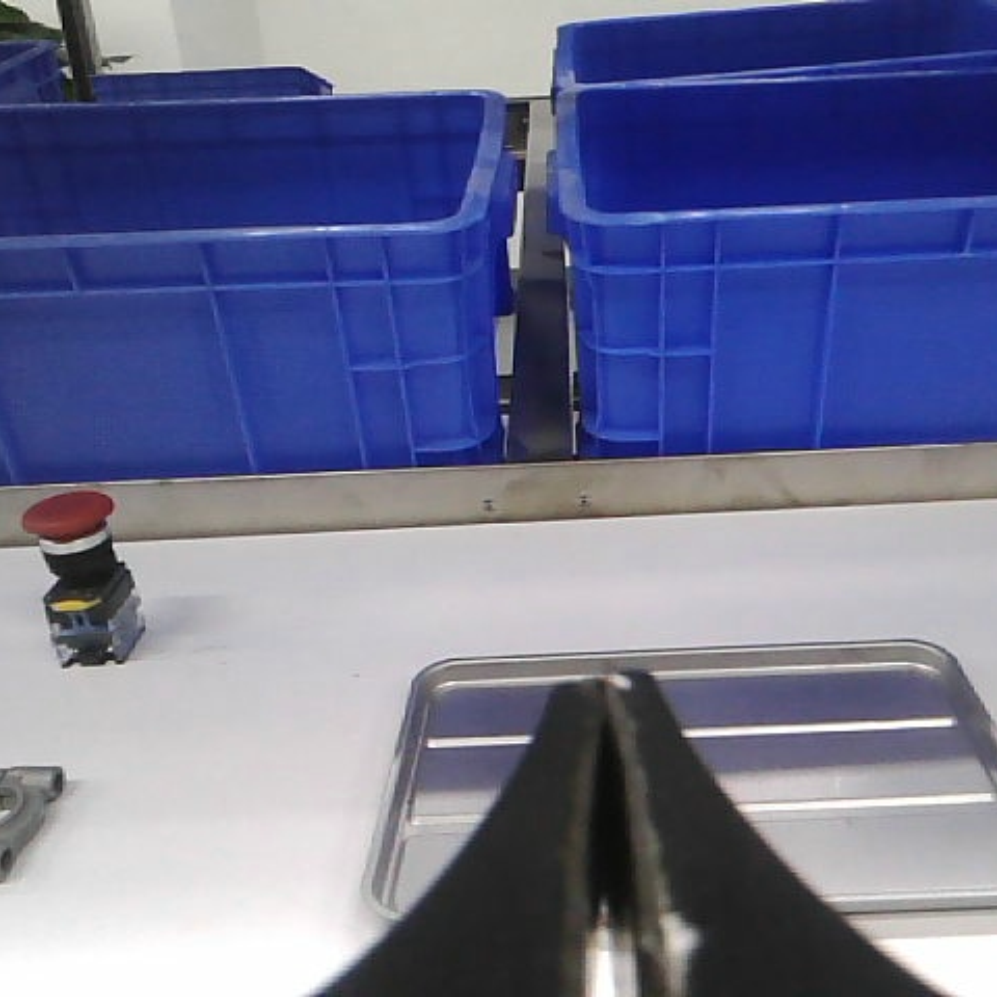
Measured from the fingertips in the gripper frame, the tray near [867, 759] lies 104 millimeters to the right, 172 millimeters down and 237 millimeters forward.
